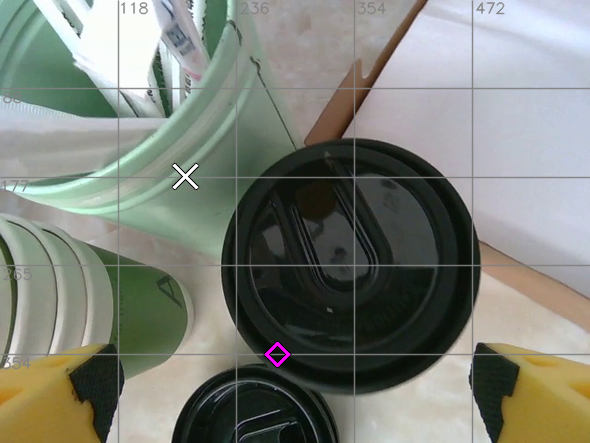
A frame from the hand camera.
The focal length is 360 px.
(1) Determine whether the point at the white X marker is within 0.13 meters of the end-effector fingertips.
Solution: yep
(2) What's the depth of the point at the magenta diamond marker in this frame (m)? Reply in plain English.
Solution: I'd say 0.120 meters.
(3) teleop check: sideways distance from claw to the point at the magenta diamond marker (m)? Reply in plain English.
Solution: Around 0.006 meters left.
